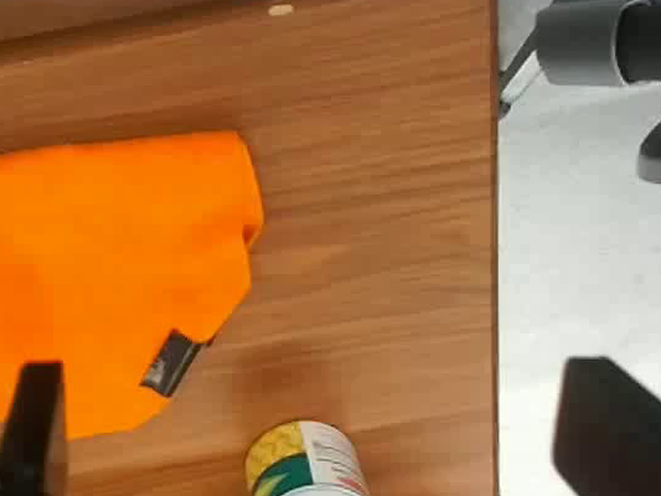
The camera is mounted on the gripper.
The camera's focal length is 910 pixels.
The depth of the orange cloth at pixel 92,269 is 44.6 centimetres.
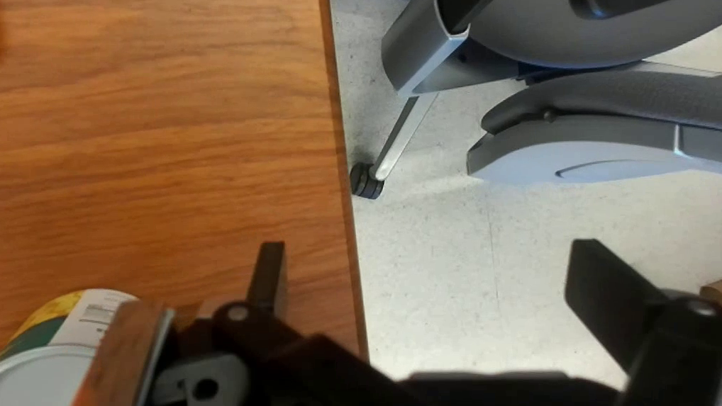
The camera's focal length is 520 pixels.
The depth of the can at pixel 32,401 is 16.0 centimetres.
